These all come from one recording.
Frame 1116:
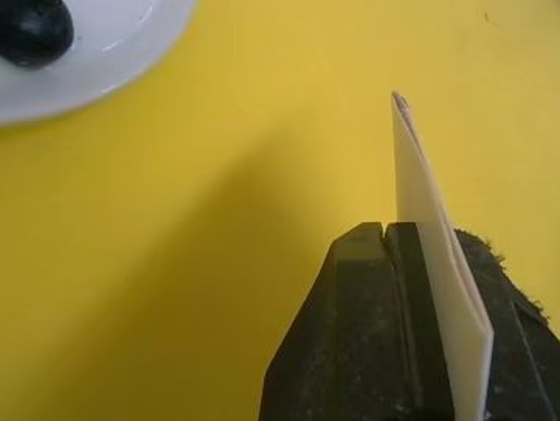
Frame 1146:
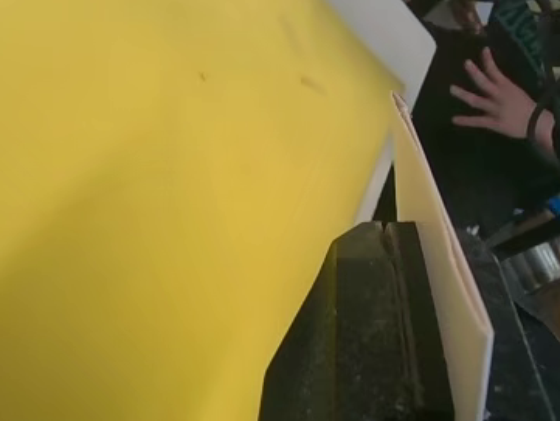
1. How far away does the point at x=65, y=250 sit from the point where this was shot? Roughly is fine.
Maybe 20 cm.
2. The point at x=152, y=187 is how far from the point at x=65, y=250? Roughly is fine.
About 4 cm apart.
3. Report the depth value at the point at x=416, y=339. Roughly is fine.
The point at x=416, y=339 sits about 6 cm away.
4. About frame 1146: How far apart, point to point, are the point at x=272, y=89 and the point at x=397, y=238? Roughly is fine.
About 26 cm, straight-line.
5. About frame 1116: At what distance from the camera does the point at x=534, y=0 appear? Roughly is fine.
I'd say 28 cm.
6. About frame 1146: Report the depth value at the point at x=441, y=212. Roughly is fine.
I'd say 7 cm.
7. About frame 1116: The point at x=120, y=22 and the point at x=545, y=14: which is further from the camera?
The point at x=545, y=14 is further away.
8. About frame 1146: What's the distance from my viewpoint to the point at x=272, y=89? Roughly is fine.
Maybe 32 cm.
